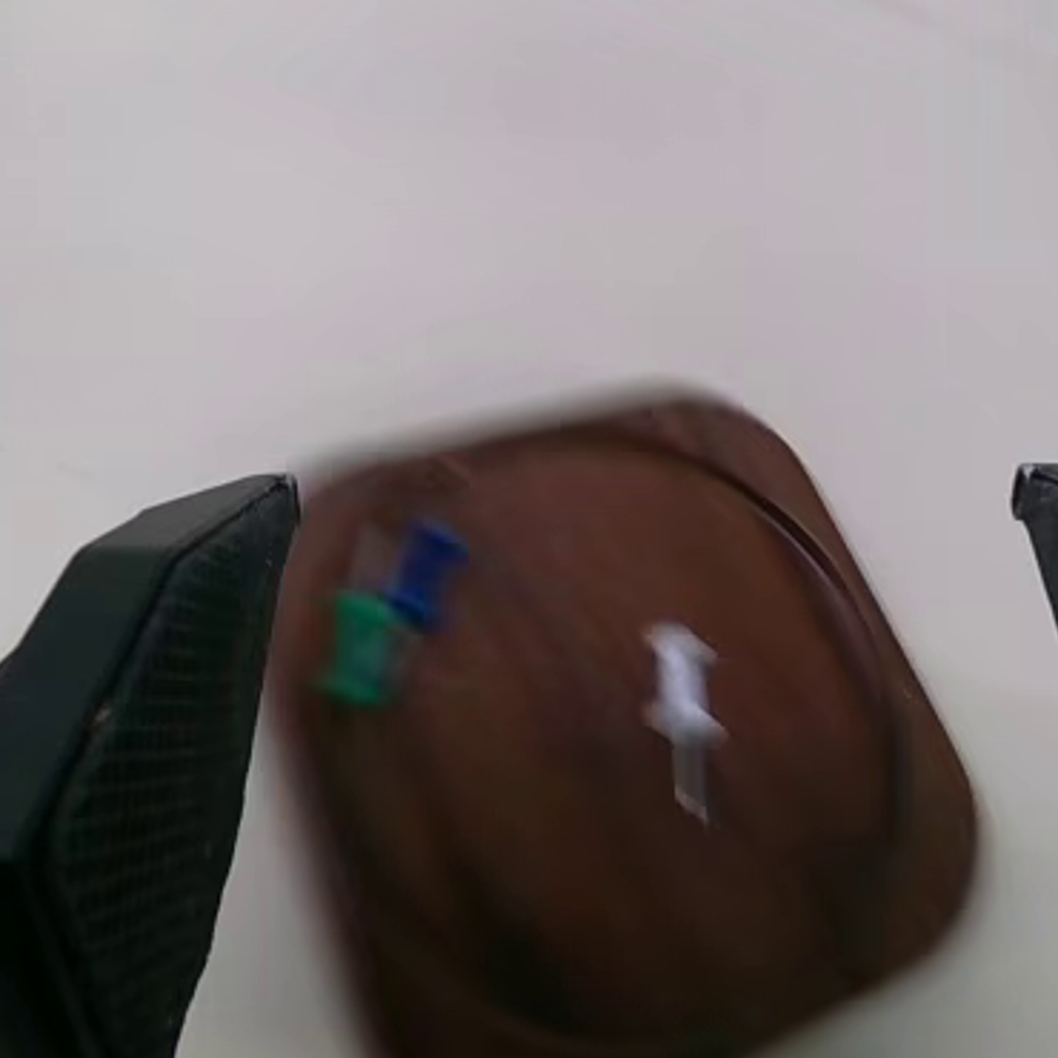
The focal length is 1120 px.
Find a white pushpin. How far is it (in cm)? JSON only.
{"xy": [679, 713], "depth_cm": 15.5}
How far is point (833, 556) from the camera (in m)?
0.183
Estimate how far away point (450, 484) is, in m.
0.164
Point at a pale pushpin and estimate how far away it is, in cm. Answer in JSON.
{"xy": [367, 641], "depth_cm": 14.9}
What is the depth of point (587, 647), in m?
0.157
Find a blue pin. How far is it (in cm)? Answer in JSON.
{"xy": [436, 550], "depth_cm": 15.8}
